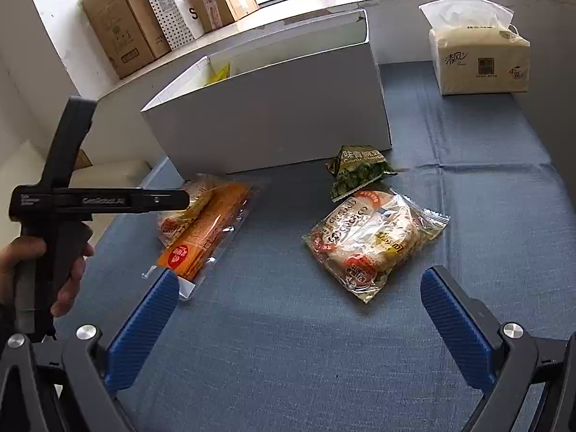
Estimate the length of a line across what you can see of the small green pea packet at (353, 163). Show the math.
True size ≈ 4.1 cm
Endpoints: (345, 145), (364, 186)
Size in pixels = √((364 - 345)² + (186 - 145)²) = 45 px
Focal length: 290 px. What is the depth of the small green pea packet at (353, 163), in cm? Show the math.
Depth = focal length · true size / size in pixels = 290 · 4.1 / 45 = 26.4 cm
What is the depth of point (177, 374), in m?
0.181
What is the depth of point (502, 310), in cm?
14.2
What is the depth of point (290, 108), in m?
0.289
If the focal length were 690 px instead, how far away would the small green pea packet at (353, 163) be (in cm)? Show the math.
Depth = focal length · true size / size in pixels = 690 · 4.1 / 45 = 62.9 cm
